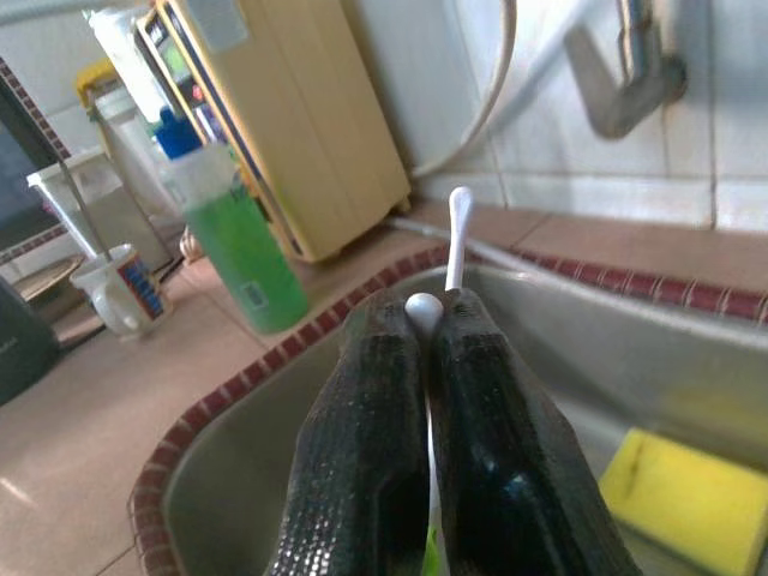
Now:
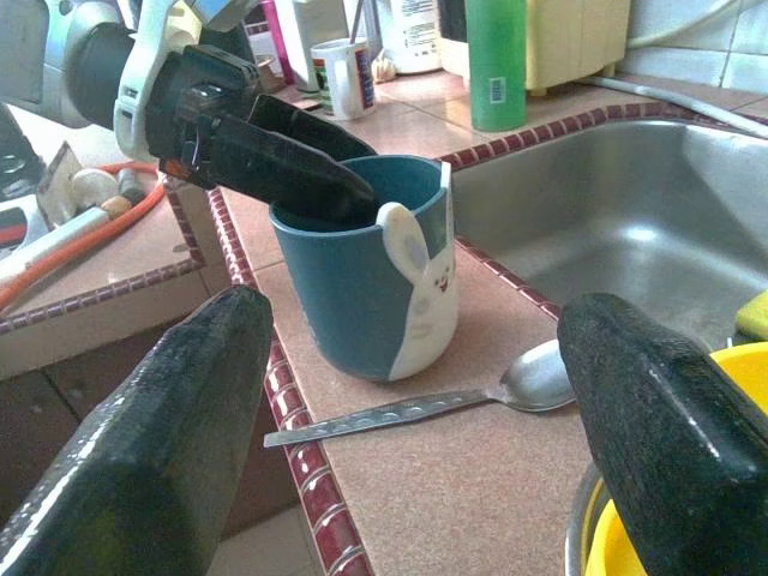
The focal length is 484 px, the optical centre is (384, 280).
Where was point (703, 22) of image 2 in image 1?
[464, 149]
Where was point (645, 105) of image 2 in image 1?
[434, 250]
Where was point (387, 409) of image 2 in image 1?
out of view
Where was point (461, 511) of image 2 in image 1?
out of view
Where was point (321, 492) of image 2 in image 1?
out of view
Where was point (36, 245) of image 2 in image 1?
out of view
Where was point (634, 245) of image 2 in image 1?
hidden
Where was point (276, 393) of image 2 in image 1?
out of view
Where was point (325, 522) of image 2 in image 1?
out of view
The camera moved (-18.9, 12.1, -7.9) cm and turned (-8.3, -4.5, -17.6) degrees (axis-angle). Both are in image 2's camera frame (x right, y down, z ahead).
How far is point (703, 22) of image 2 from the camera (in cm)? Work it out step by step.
In image 1: (464, 149)
Lens distortion: small
With the camera's turn undone = (464, 149) rotated by (8.3, 4.5, 17.6) degrees = (558, 107)
Parallax in x = 558 - 703 = -145 px
Pixels from centre = 558 - 384 = 174 px
Depth = (focal length * move right - pixels from centre * move ahead) / parallax = (484 * (-18.9) - 174 * (-7.9)) / (-145) = (-9147.6 - (-1374.6)) / (-145) = -7773 / (-145) = 53.6 cm
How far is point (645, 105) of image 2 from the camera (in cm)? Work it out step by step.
In image 1: (434, 250)
Lens distortion: small
With the camera's turn undone = (434, 250) rotated by (8.3, 4.5, 17.6) degrees = (491, 202)
Parallax in x = 491 - 645 = -154 px
Pixels from centre = 491 - 384 = 107 px
Depth = (focal length * move right - pixels from centre * move ahead) / parallax = (484 * (-18.9) - 107 * (-7.9)) / (-154) = (-9147.6 - (-845.3)) / (-154) = -8302.3 / (-154) = 53.9 cm
